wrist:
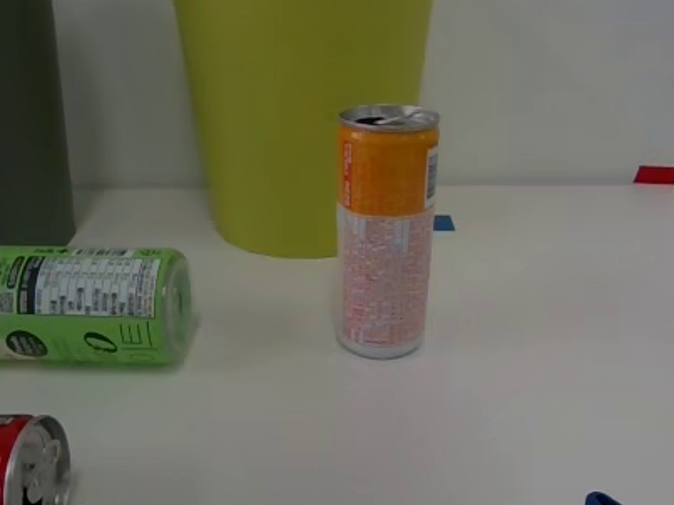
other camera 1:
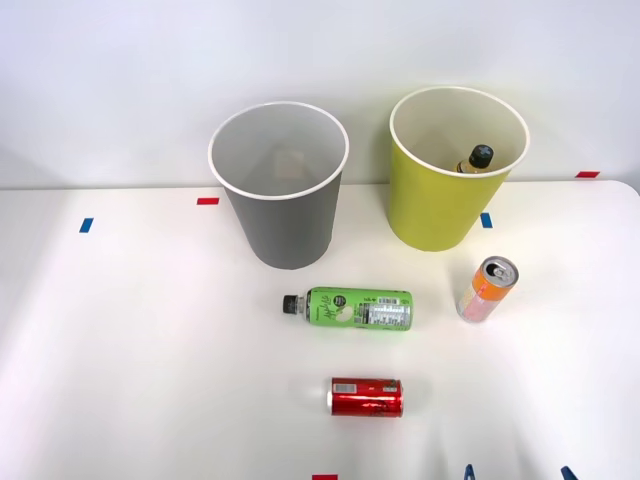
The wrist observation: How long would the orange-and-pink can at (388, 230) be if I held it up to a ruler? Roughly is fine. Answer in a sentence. It's about 139 mm long.
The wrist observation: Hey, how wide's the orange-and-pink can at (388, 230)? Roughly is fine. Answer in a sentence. My estimate is 50 mm.
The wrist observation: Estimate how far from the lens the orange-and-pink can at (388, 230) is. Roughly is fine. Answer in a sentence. It's about 339 mm away.
